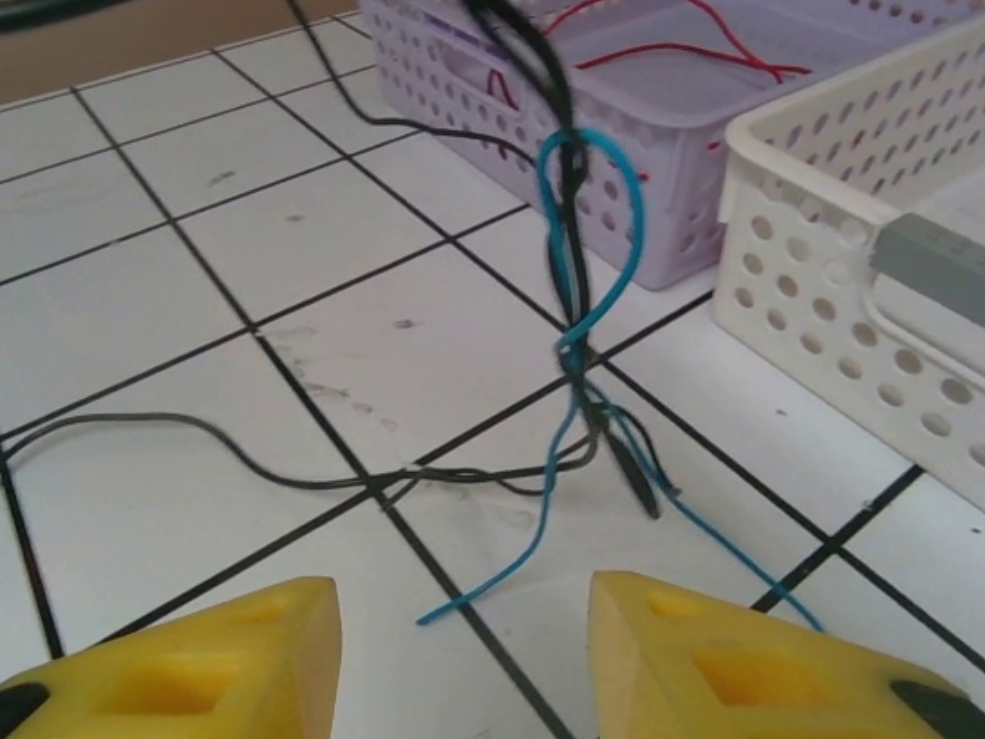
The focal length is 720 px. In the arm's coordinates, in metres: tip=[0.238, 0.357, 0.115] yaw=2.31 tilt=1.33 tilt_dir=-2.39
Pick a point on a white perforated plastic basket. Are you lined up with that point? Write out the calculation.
White perforated plastic basket: pixel (922, 129)
Where the gripper would land if lowered vertically: below the image
Error right in the image ~ 0.199 m
Error up in the image ~ 0.244 m
Image right, in the arm's axes = (cos(yaw), sin(yaw)) = (cos(2.31), sin(2.31)) = (-0.674, 0.739)
Image up, in the arm's axes = (-sin(yaw), cos(yaw)) = (-0.739, -0.674)
Move = error right * image right + error up * image up = 0.199 * (-0.674, 0.739) + 0.244 * (-0.739, -0.674) = (-0.314, -0.017) m
Target = tip + move = (0.238, 0.357) + (-0.314, -0.017) = (-0.076, 0.340) m
Length of the move = sqrt((-0.314)**2 + (-0.017)**2) = 0.314 m
Lined up (within 0.02 m)? 0.314 >= 0.02, so no
